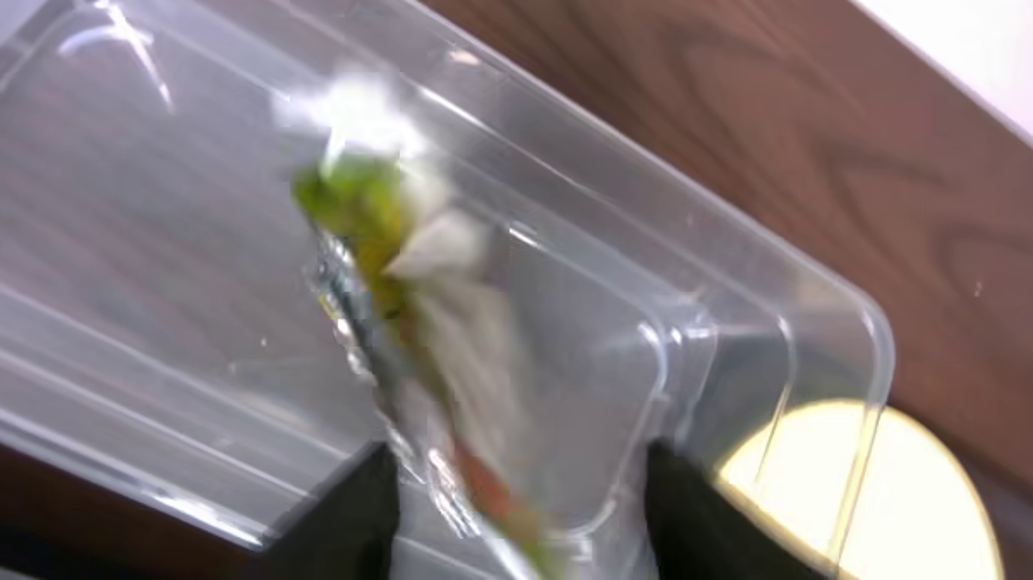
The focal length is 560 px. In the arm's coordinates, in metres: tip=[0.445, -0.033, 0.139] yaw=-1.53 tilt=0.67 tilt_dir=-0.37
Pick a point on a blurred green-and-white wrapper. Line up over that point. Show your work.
Blurred green-and-white wrapper: at (390, 271)
Spot straight below the gripper: (407, 404)
Gap right in the image ≈ -0.010 m
Gap up in the image ≈ 0.053 m
Image right, in the arm's axes = (cos(yaw), sin(yaw)) = (cos(-1.53), sin(-1.53)) = (0.041, -0.999)
Image up, in the arm's axes = (-sin(yaw), cos(yaw)) = (0.999, 0.041)
Move = gap right × image right + gap up × image up = -0.010 × (0.041, -0.999) + 0.053 × (0.999, 0.041) = (0.053, 0.012) m
Target = tip + move = (0.445, -0.033) + (0.053, 0.012) = (0.498, -0.021) m
Length of the move = √(0.053² + 0.012²) = 0.054 m
Lined up already (within 0.02 m)? 0.054 ≥ 0.02, so no
